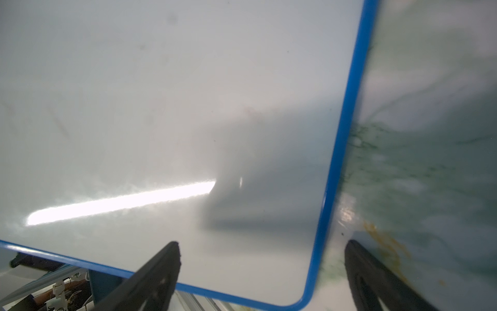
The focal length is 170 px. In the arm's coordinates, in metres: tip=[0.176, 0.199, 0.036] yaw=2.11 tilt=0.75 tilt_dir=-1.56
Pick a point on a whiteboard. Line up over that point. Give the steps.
Whiteboard: at (173, 109)
Where the gripper would land: (281, 231)
Offset right in the image ≈ -0.047 m
Offset up in the image ≈ 0.073 m
Image right, in the arm's axes = (cos(yaw), sin(yaw)) = (cos(2.11), sin(2.11)) = (-0.513, 0.858)
Image up, in the arm's axes = (-sin(yaw), cos(yaw)) = (-0.858, -0.513)
Move = offset right × image right + offset up × image up = -0.047 × (-0.513, 0.858) + 0.073 × (-0.858, -0.513) = (-0.039, -0.078) m
Target = tip + move = (0.176, 0.199) + (-0.039, -0.078) = (0.137, 0.121) m
Distance to move = √((-0.039)² + (-0.078)²) = 0.087 m
Lined up before the move (within 0.02 m)? 0.087 ≥ 0.02, so no
